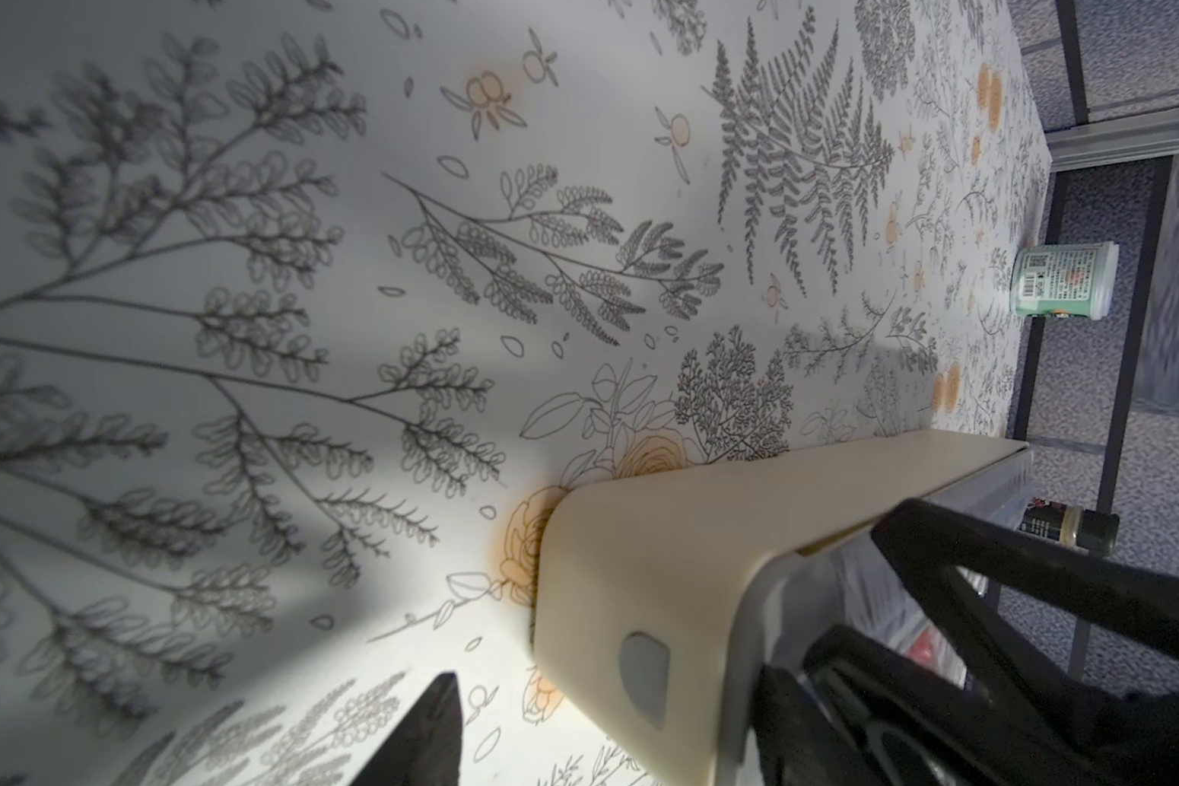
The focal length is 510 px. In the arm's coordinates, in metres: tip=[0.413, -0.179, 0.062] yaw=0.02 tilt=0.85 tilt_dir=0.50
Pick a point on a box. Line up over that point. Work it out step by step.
Box: pixel (697, 551)
Where the gripper would land: (487, 613)
Offset right in the image ≈ 0.019 m
Offset up in the image ≈ 0.023 m
Image right, in the arm's axes = (cos(yaw), sin(yaw)) = (cos(0.02), sin(0.02)) = (1.000, 0.020)
Image up, in the arm's axes = (-sin(yaw), cos(yaw)) = (-0.020, 1.000)
Move = offset right · image right + offset up · image up = 0.019 · (1.000, 0.020) + 0.023 · (-0.020, 1.000) = (0.019, 0.023) m
New position = tip + move = (0.413, -0.179) + (0.019, 0.023) = (0.432, -0.156) m
Distance to move = √(0.019² + 0.023²) = 0.030 m
Lined up before moving (within 0.02 m)? 0.030 ≥ 0.02, so no
